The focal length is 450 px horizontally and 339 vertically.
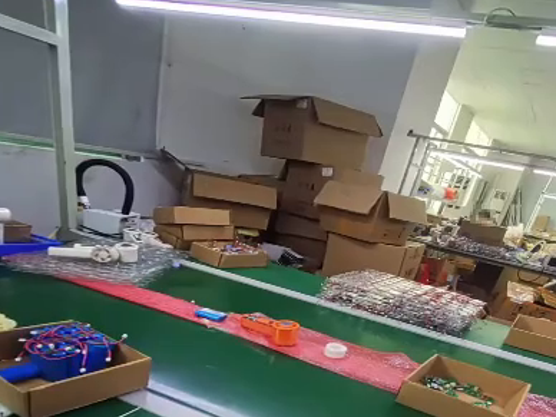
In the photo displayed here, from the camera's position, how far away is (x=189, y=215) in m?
1.76

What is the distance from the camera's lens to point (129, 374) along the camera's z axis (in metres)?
0.68

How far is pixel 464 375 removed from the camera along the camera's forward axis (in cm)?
81.0

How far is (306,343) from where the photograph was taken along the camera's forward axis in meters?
0.95

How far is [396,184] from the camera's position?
412.1 centimetres

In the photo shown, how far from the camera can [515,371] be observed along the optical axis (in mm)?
1136

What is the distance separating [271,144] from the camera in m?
3.19

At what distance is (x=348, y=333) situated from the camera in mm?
1360

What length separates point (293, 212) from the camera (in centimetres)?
298.0

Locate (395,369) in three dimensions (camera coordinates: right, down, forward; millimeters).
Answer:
(240, 434, 857)
